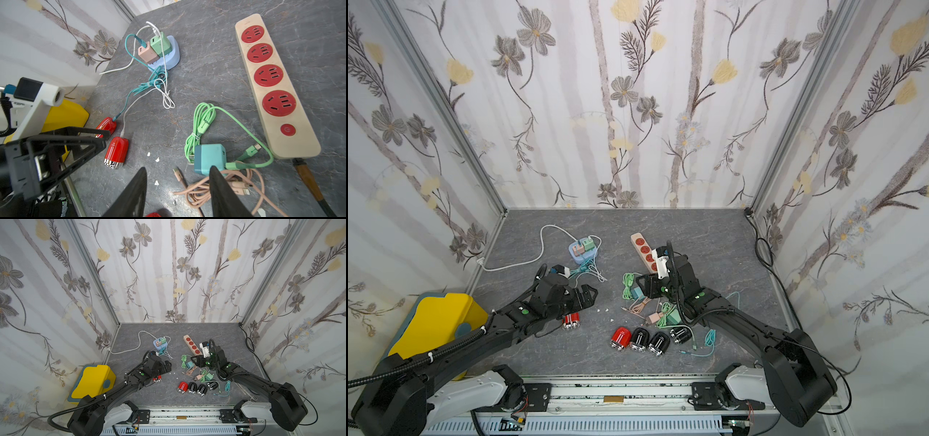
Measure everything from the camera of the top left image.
### left/right distance from the fingertips to the red chrome-tipped plastic shaver at (x=116, y=151)
A) right by 149 millimeters B) left by 149 millimeters
B) left by 149 millimeters

### In gripper-forward terms, how far away is the red chrome-tipped plastic shaver at (x=116, y=151) from the tips?
A) 504 millimeters B) 158 millimeters C) 282 millimeters
B) 158 millimeters

